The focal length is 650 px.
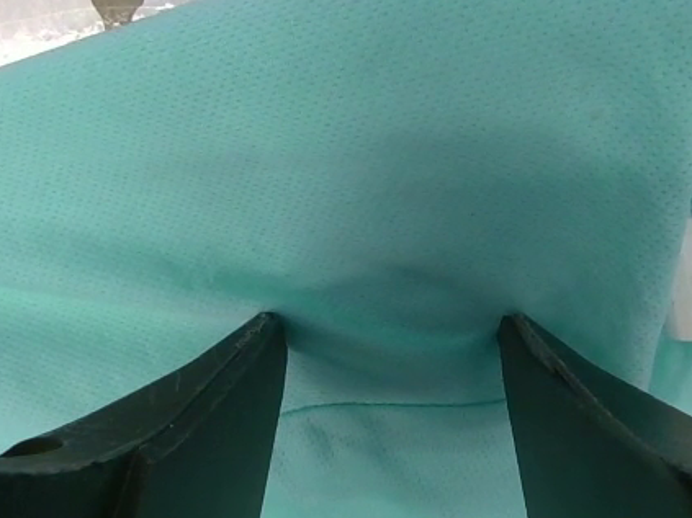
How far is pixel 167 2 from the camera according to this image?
0.136 m

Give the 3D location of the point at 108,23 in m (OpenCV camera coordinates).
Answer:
(-0.050, -0.050, 0.140)

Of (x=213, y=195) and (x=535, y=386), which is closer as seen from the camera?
(x=535, y=386)

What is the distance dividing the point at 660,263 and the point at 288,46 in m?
0.089

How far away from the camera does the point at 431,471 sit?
6.42 inches

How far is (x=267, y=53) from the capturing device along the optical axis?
0.129 meters

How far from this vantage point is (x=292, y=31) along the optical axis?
5.00 inches

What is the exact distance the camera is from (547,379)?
0.342 ft

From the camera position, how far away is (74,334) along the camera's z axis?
0.161 metres

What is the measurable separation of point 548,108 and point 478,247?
3.3cm

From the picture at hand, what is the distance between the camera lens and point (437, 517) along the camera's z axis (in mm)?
168

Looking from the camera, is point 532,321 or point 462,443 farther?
point 462,443

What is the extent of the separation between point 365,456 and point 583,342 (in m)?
0.062

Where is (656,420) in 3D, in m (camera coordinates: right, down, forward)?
(0.041, 0.021, 0.082)

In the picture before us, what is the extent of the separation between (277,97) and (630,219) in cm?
7.7

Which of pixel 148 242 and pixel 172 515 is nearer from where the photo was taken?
pixel 172 515

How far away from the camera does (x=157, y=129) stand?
0.138 m

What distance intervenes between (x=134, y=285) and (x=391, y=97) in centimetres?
7.4

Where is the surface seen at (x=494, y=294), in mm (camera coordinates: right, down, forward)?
(33, 8, 142)

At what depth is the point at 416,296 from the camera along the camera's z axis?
0.144 meters

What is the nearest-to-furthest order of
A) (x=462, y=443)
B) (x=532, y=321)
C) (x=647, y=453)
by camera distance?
(x=647, y=453), (x=532, y=321), (x=462, y=443)

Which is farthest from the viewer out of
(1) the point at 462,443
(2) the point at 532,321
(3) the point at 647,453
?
(1) the point at 462,443

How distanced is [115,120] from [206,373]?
63 millimetres
